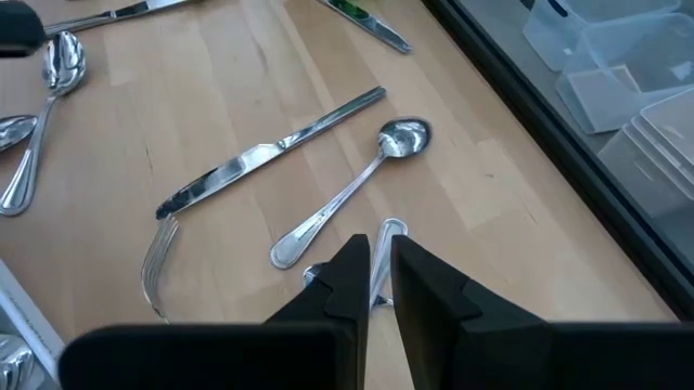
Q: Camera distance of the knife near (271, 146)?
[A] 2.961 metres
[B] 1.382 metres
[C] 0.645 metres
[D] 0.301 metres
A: D
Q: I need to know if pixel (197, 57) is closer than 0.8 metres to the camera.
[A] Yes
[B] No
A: A
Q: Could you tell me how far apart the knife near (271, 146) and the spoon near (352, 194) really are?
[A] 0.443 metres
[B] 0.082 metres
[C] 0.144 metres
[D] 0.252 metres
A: B
